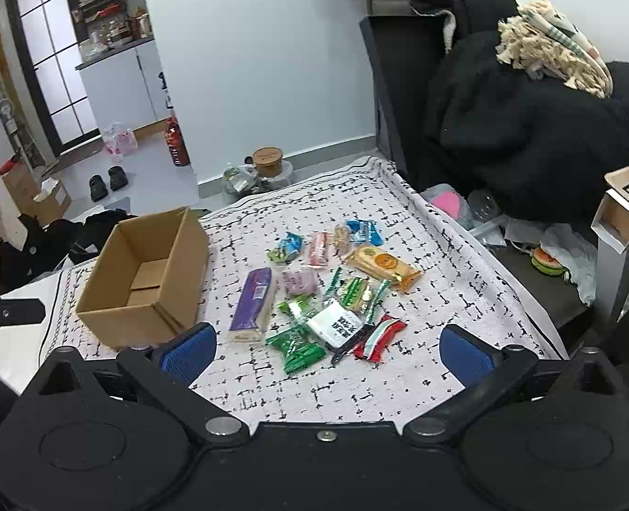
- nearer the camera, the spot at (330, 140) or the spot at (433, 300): the spot at (433, 300)
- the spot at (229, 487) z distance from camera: 0.04m
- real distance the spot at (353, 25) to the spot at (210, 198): 1.04m
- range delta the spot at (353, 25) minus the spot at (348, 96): -0.23m
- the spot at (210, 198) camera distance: 1.59m
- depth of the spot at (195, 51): 1.19m
